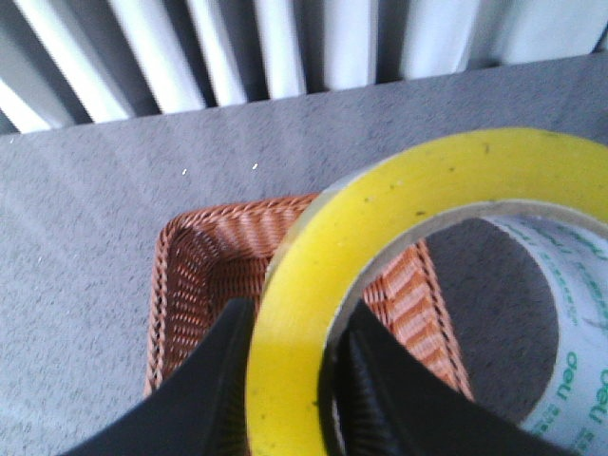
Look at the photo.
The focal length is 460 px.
Less than 26 centimetres from the camera: is that where the spot at pixel (162,75) is? True or false? Answer: False.
In terms of distance from the camera, does the spot at pixel (396,79) exceed the spot at pixel (242,281)? True or false? Answer: True.
how far away is the spot at pixel (258,220) from the camera in this shot
Write numbers in words. Answer: Forty-five centimetres.
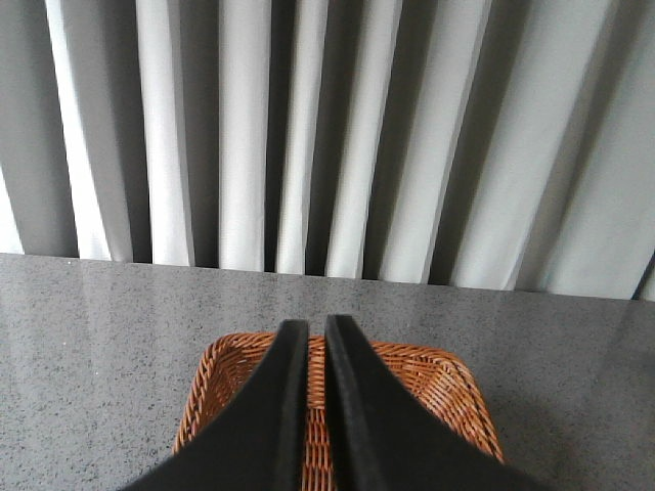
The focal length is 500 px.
Less than 100 centimetres from the camera: is that where the spot at pixel (188,150) is? True or false? Answer: True.
In terms of distance from the camera, does the spot at pixel (213,421) exceed the spot at pixel (91,466)? True or false? Answer: False.
how far away is the spot at pixel (54,390) from the camera in this shot
Write numbers in words. Answer: Forty-eight centimetres.
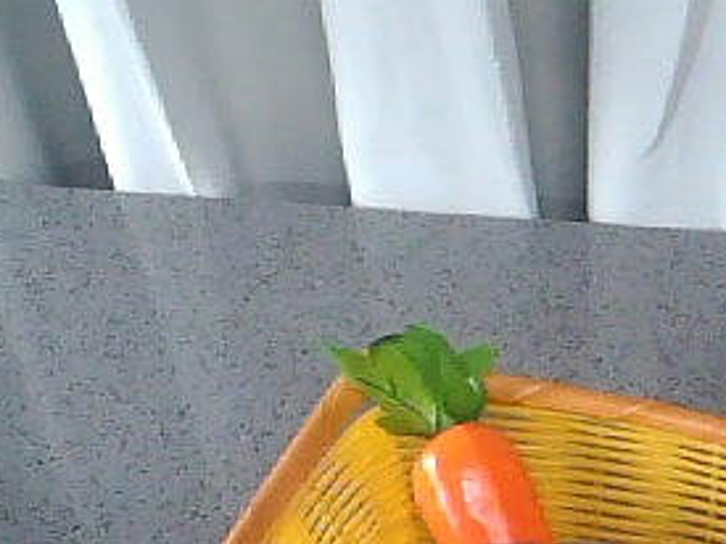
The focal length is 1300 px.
Less than 51 centimetres from the camera: is that where the spot at pixel (209,194) is? True or false? Answer: False.
how far away is the spot at pixel (463,143) from the camera in this shot
Write numbers in words. Answer: Sixty-seven centimetres.
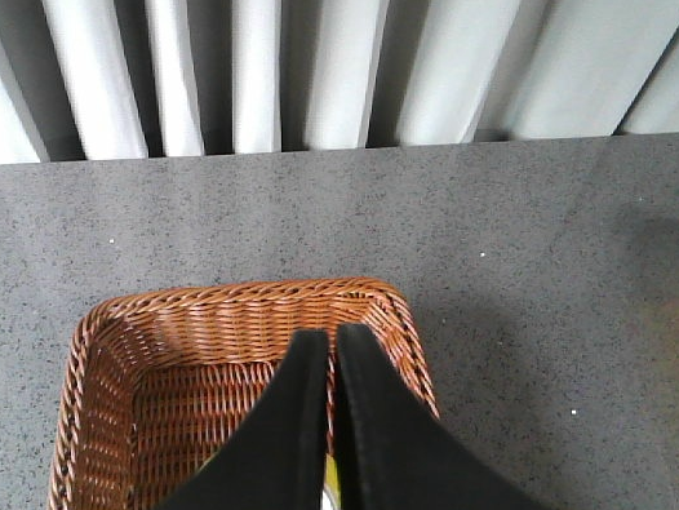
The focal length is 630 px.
Less than 25 centimetres from the camera: is that where the spot at pixel (263,291) is? True or false? Answer: False.
how far away is the spot at pixel (518,295) from the camera in this shot
Write numbers in words. Answer: Fifty-nine centimetres.
